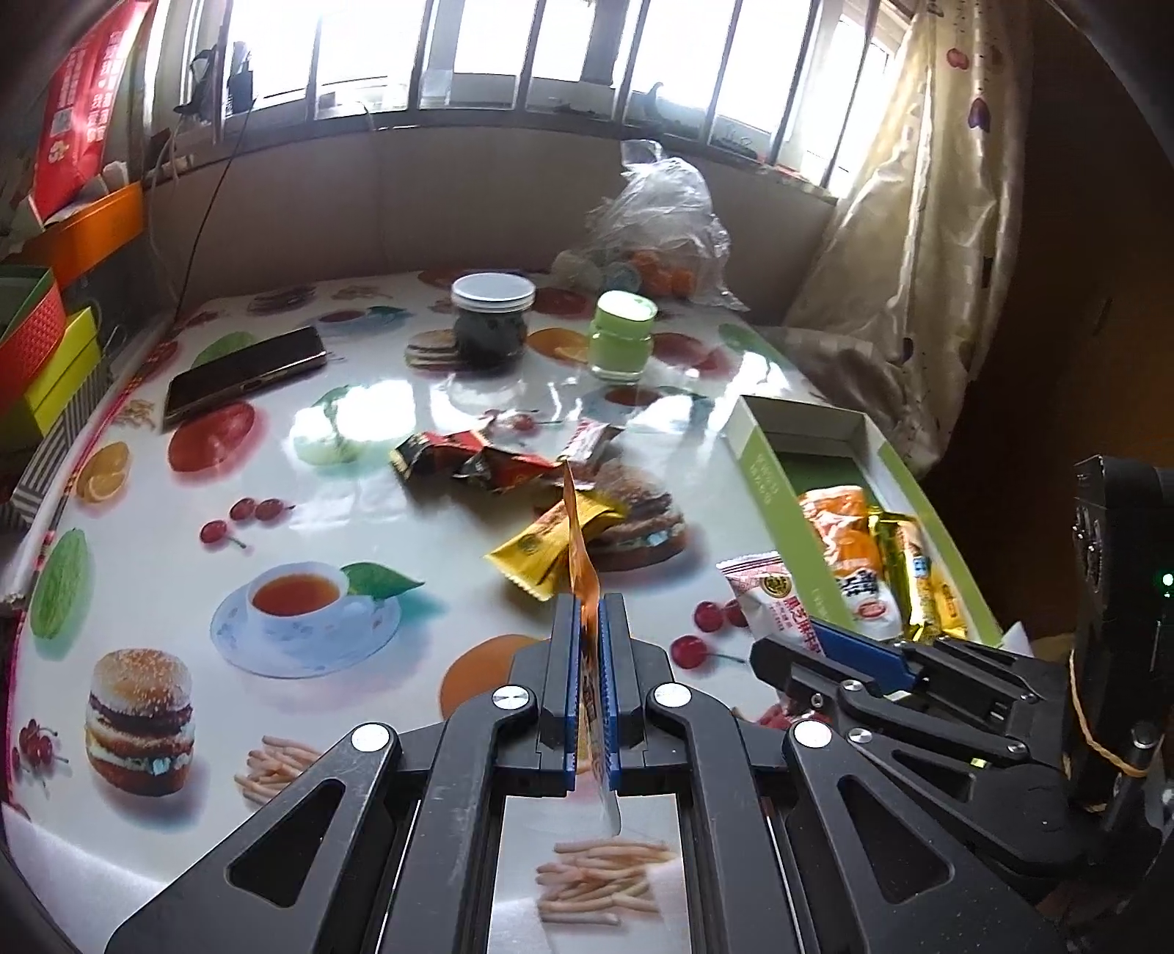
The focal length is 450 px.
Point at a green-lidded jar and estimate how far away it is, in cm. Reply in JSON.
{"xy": [621, 326], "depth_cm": 34.3}
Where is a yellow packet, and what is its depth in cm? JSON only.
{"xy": [532, 561], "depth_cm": 22.1}
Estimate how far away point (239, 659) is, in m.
0.163
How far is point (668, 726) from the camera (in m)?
0.073
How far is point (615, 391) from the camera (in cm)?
36.6
